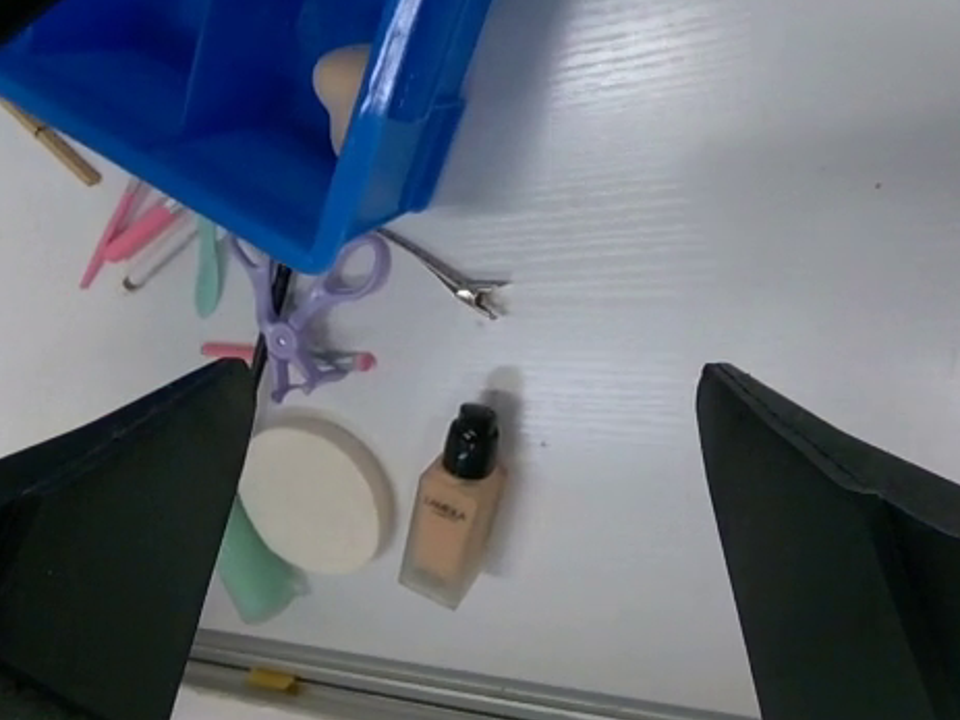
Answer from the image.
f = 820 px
The left/right gap between the gripper fingers and the bottle at [459, 488] measures 1.4 cm left.
The bottle at [459, 488] lies ahead of the gripper tips, along the gripper axis, by 7.7 cm.
